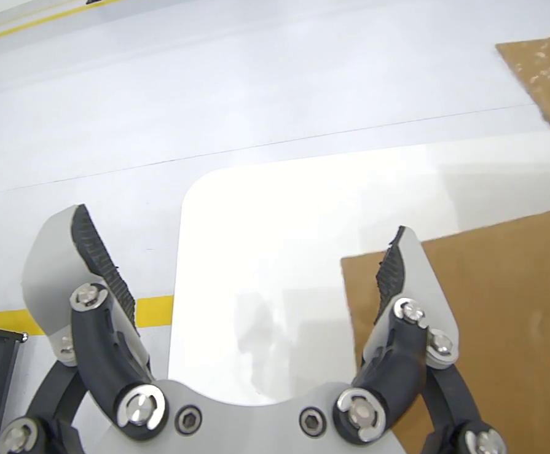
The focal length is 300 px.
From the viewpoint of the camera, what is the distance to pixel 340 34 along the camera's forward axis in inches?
62.39

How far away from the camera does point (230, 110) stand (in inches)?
53.85

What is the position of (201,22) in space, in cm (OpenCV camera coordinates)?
(-46.7, -131.5, 177.6)

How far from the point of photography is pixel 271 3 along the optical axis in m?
1.798

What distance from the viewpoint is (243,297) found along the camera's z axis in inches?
11.07

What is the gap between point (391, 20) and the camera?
1.606m

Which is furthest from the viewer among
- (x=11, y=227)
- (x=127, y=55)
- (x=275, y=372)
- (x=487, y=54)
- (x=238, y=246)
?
(x=127, y=55)

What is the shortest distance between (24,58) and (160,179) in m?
1.757

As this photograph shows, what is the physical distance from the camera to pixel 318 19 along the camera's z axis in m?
1.669

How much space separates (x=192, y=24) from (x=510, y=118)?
1807mm

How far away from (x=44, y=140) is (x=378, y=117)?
1.663 m

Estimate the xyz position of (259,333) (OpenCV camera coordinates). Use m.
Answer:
(-0.014, 0.095, 0.266)

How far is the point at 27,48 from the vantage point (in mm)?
1872

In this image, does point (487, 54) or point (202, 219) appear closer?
point (202, 219)

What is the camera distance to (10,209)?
1.222 m

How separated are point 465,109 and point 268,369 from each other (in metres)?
1.436

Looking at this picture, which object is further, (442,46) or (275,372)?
(442,46)

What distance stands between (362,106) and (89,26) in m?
2.061

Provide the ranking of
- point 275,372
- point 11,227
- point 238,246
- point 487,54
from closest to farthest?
point 275,372, point 238,246, point 11,227, point 487,54

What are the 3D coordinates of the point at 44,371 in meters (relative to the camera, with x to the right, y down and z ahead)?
(-0.787, 0.501, 0.921)

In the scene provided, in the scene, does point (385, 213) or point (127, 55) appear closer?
point (385, 213)

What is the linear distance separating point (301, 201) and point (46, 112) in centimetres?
189.2

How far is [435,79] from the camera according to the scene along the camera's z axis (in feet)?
4.483
